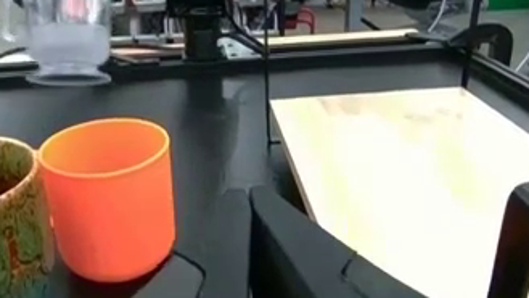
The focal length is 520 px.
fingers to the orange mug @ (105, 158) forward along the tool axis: 0.25 m.
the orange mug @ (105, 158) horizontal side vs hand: Left.
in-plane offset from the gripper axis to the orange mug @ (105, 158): Left: 0.08 m and down: 0.10 m.
